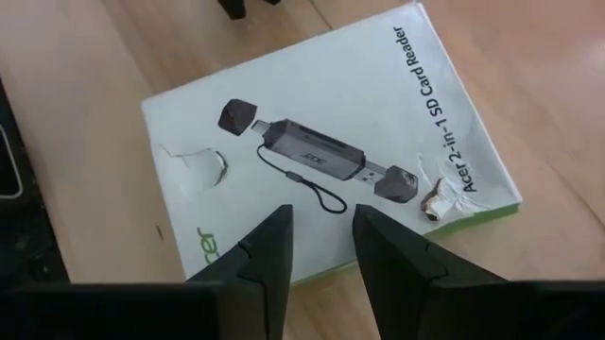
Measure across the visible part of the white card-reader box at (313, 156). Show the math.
Physical size: about 11.6 cm
Opposite edges: (166, 206), (471, 103)
Apparent size = sqrt((471 - 166)^2 + (206 - 103)^2) = 322 px
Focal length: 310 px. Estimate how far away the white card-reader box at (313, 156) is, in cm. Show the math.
Distance from the camera = focal length * physical size / apparent size = 310 * 11.6 / 322 = 11.2 cm
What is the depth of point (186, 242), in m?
0.111
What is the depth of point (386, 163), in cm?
10.8
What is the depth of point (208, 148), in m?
0.116
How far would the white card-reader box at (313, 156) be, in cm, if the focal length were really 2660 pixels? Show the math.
Distance from the camera = focal length * physical size / apparent size = 2660 * 11.6 / 322 = 95.8 cm
